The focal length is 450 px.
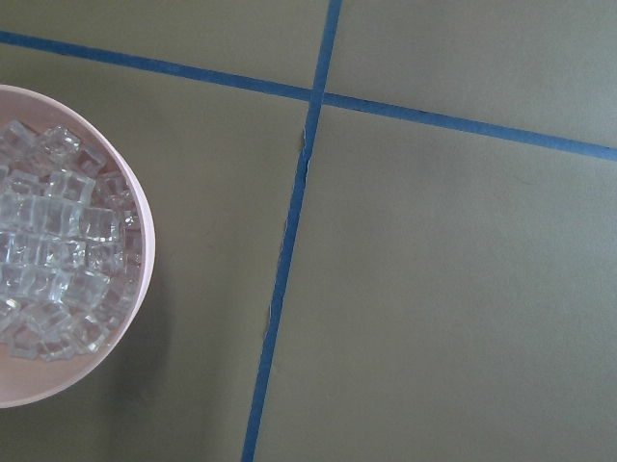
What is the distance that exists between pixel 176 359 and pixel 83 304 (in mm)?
95

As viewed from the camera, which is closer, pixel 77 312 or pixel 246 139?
pixel 77 312

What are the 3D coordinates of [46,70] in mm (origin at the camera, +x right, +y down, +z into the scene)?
(-217, -131, 366)

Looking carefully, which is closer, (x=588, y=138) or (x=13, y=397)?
(x=13, y=397)

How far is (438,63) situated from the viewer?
1.217 feet

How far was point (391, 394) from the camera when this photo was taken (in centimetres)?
37.3

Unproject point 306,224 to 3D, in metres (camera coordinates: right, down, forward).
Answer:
(-0.003, -0.004, 0.371)

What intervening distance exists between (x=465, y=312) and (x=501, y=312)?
1.21 inches

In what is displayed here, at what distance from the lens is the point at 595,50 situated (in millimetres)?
373

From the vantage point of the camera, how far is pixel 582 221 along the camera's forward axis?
375 millimetres

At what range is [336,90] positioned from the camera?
14.57 inches

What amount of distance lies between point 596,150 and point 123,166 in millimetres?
371

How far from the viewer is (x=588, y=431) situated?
14.84 inches

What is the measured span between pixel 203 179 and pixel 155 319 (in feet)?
0.402

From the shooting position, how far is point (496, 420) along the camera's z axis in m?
0.375

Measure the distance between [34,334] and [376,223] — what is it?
0.268 metres

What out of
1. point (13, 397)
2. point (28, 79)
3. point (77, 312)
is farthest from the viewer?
point (28, 79)

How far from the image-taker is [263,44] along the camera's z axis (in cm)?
36.9

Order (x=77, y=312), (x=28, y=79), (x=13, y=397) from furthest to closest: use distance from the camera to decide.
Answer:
(x=28, y=79), (x=77, y=312), (x=13, y=397)

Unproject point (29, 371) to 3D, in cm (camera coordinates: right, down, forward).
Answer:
(-19.6, 9.9, 31.1)

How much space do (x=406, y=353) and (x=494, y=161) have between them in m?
0.177

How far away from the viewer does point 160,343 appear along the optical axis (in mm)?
370

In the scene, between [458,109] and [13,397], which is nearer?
[13,397]
